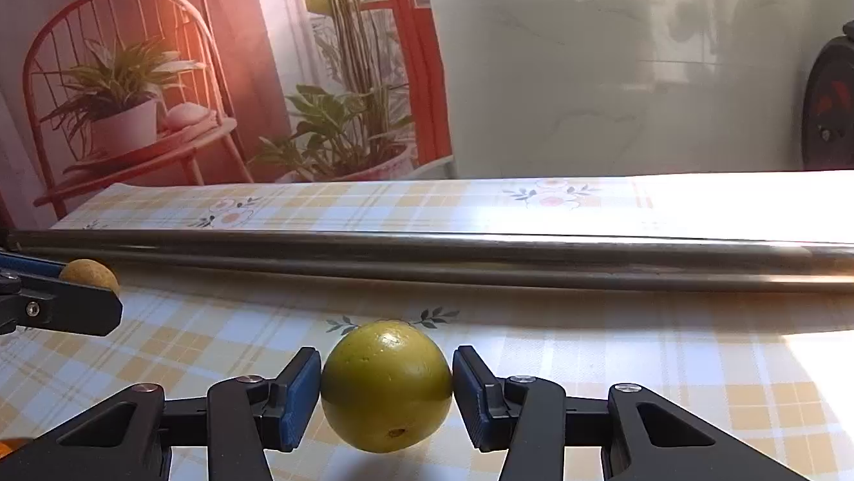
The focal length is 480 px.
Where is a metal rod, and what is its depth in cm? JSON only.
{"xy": [635, 263], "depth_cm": 21.8}
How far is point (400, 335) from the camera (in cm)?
13.9
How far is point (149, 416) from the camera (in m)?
0.08
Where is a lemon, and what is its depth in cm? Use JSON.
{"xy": [385, 389], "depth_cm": 12.9}
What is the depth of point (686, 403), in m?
0.16
